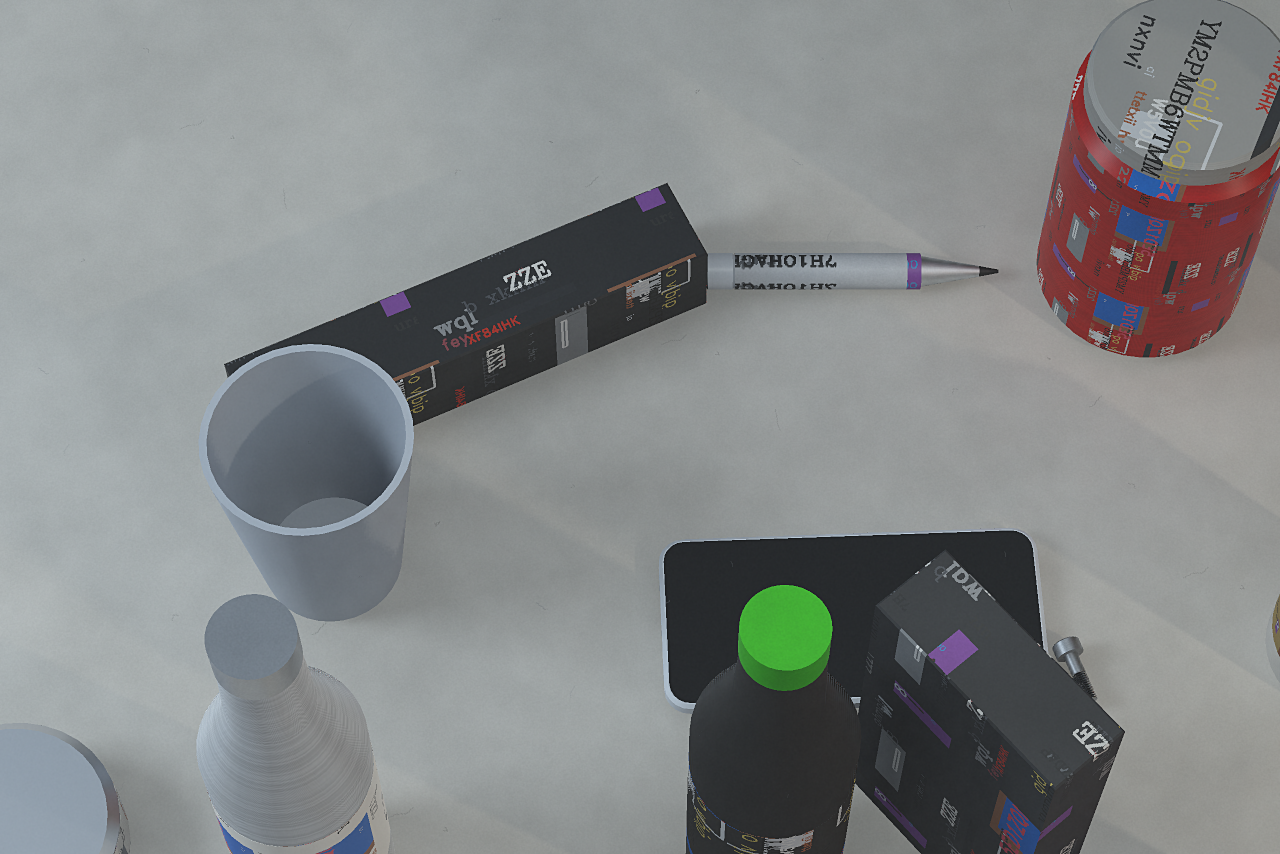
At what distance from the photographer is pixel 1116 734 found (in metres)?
1.026

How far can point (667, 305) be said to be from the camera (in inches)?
50.42

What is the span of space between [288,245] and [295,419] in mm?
135

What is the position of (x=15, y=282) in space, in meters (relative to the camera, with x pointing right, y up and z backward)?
(-0.268, 0.062, -1.302)

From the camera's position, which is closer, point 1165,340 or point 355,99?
point 1165,340

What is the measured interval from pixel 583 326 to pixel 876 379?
0.414 ft

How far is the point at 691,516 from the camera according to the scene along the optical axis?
4.100 ft

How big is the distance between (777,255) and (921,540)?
14.3 cm

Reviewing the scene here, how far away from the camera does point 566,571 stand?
123.8cm

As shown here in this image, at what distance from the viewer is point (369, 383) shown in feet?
3.835

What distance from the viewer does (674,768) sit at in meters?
1.199

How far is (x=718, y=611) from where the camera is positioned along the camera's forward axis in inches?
48.07

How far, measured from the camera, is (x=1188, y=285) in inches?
48.19

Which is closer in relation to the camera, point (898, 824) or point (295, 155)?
point (898, 824)

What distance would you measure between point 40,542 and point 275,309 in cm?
14.2

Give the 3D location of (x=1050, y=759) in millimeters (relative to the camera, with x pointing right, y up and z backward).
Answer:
(138, -112, -1022)

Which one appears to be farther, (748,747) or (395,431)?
(395,431)
